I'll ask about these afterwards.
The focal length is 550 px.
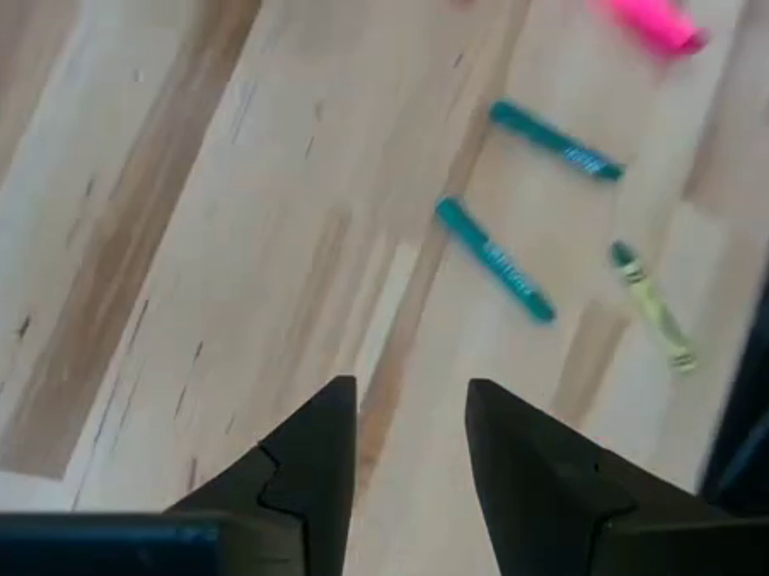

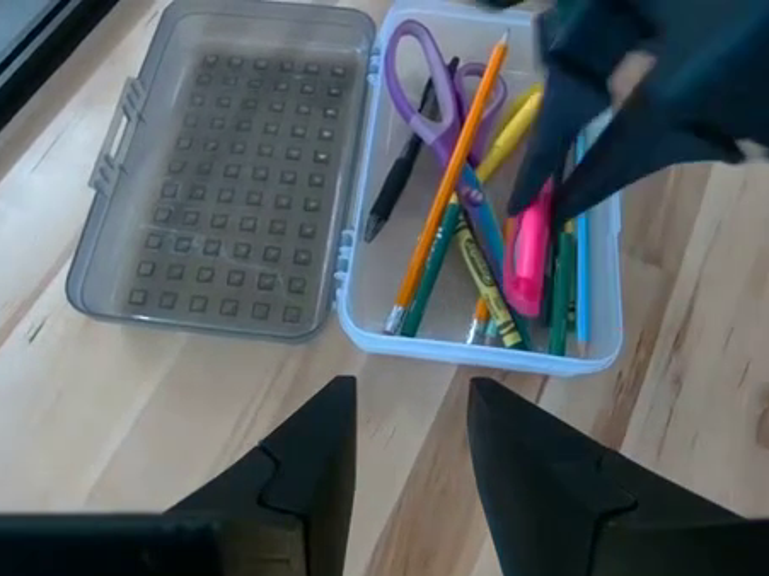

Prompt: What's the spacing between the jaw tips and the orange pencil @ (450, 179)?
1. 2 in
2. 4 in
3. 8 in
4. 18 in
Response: 3

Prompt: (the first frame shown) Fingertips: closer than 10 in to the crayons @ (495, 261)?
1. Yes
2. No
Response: 1

